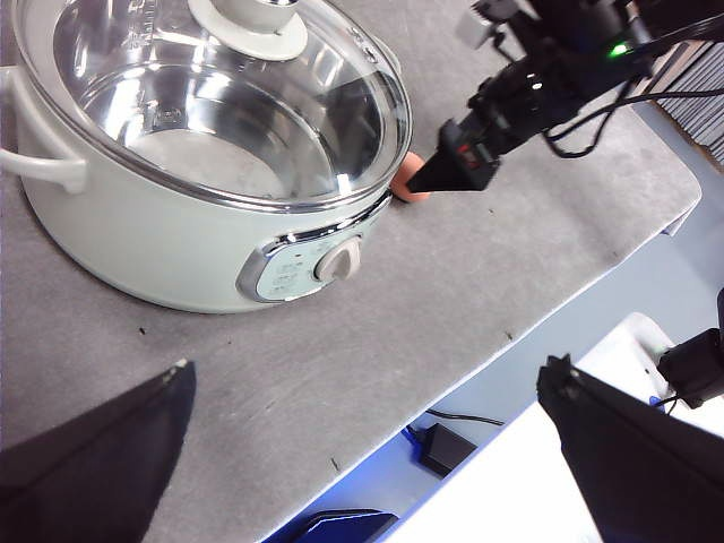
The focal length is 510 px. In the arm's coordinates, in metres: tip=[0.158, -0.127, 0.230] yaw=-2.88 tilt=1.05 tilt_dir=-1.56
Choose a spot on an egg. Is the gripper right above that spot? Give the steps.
Egg: pixel (410, 184)
Spot straight below the gripper: (219, 533)
Offset right in the picture ≈ 0.124 m
Offset up in the picture ≈ 0.309 m
Picture right, in the arm's axes = (cos(yaw), sin(yaw)) = (cos(-2.88), sin(-2.88)) = (-0.966, -0.259)
Picture up, in the arm's axes = (-sin(yaw), cos(yaw)) = (0.259, -0.966)
Move = offset right · picture right + offset up · picture up = 0.124 · (-0.966, -0.259) + 0.309 · (0.259, -0.966) = (-0.040, -0.331) m
New position = tip + move = (0.158, -0.127) + (-0.040, -0.331) = (0.118, -0.458) m
Length of the move = √((-0.040)² + (-0.331)²) = 0.333 m
Lined up (within 0.02 m)? 0.333 ≥ 0.02, so no
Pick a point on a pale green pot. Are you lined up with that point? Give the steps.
Pale green pot: pixel (171, 226)
Spot straight below the gripper: (219, 533)
Offset right in the picture ≈ -0.065 m
Offset up in the picture ≈ 0.123 m
Picture right, in the arm's axes = (cos(yaw), sin(yaw)) = (cos(-2.88), sin(-2.88)) = (-0.966, -0.259)
Picture up, in the arm's axes = (-sin(yaw), cos(yaw)) = (0.259, -0.966)
Move = offset right · picture right + offset up · picture up = -0.065 · (-0.966, -0.259) + 0.123 · (0.259, -0.966) = (0.095, -0.102) m
New position = tip + move = (0.158, -0.127) + (0.095, -0.102) = (0.253, -0.229) m
Length of the move = √(0.095² + (-0.102)²) = 0.139 m
Lined up (within 0.02 m)? 0.139 ≥ 0.02, so no
